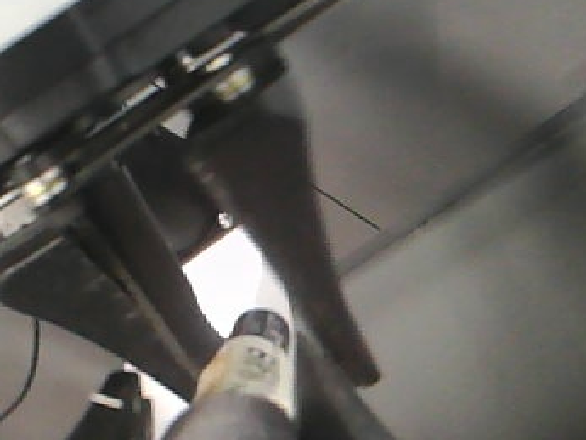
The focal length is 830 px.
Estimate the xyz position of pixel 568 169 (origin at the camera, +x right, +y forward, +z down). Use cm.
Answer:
(36.0, 114.9, -6.8)

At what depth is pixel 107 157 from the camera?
149 mm

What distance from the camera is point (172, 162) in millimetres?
147

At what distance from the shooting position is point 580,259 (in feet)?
3.610

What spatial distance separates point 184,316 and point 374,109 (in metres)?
0.849

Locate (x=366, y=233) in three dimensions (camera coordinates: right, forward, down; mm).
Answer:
(102, 1197, 19)

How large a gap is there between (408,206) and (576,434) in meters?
0.347

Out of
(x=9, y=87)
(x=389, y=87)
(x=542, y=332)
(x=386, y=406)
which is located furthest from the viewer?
(x=386, y=406)

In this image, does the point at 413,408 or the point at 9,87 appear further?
the point at 413,408

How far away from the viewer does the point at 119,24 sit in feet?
0.453

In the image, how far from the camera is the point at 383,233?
1.206 metres

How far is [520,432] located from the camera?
1.077 metres

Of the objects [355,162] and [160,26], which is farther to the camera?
[355,162]

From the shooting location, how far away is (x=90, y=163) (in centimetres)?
14.8

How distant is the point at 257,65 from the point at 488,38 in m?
0.846

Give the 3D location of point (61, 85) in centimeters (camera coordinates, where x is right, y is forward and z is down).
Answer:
(-3.8, 13.6, -2.2)

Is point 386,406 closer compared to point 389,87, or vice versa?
point 389,87

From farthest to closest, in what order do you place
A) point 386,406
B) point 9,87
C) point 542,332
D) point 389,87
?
point 386,406 > point 542,332 > point 389,87 > point 9,87

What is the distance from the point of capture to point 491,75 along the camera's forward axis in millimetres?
997

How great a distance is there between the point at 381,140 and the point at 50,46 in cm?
92.4

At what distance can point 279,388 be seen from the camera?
0.112 meters

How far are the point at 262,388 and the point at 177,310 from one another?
64 mm

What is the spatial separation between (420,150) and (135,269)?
0.937 m
